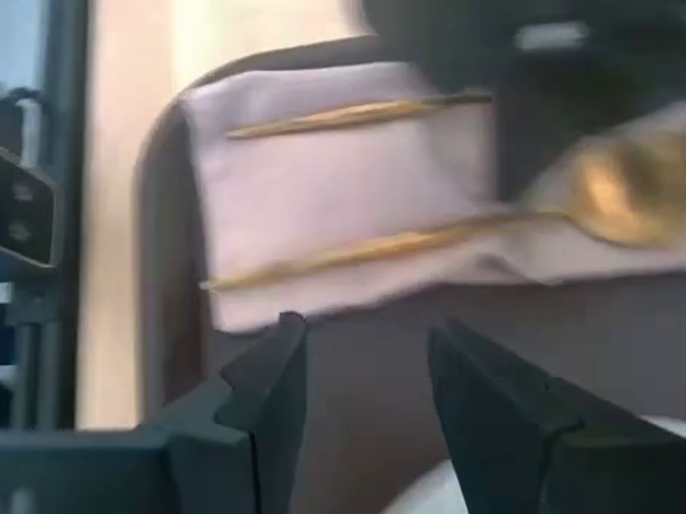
<question>Suppose I flip the picture like a mirror. Where does the slim golden utensil near (383, 111) land relative to the gold spoon near (636, 203): right or left?</question>
<answer>Right</answer>
<question>Hauling the slim golden utensil near (383, 111) over to the gold spoon near (636, 203), which side of the slim golden utensil near (383, 111) is the leading side, left or right?</question>
<answer>Right</answer>
